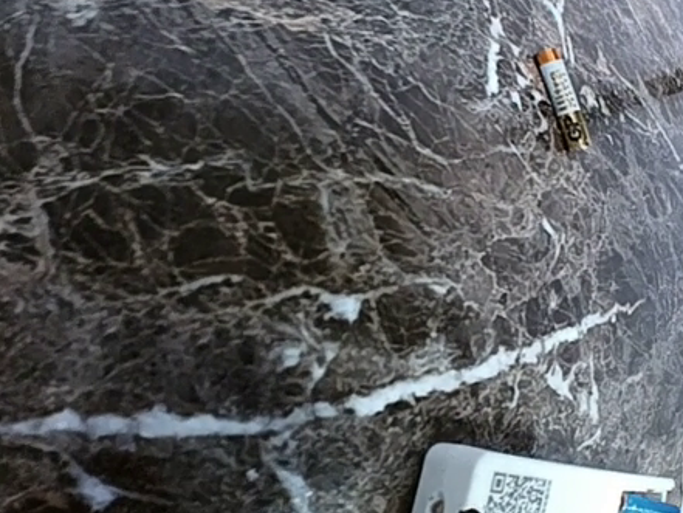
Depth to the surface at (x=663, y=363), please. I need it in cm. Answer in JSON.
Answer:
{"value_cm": 23.5}
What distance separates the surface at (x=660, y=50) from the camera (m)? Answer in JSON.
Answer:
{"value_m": 0.305}
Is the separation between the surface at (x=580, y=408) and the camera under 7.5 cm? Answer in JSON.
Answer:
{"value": false}
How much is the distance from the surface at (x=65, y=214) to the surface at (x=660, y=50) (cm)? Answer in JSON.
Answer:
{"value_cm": 37.3}
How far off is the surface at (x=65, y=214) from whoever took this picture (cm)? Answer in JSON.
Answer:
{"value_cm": 9.4}
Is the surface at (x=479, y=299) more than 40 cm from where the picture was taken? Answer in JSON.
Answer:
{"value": false}
